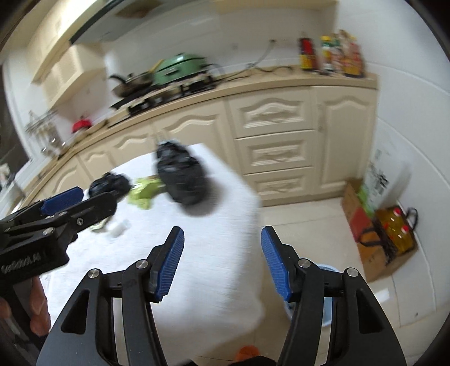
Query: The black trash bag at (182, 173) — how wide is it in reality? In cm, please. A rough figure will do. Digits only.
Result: 6
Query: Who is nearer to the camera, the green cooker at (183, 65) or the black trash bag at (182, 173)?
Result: black trash bag
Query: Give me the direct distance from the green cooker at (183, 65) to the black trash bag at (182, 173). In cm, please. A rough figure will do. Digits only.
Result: 74
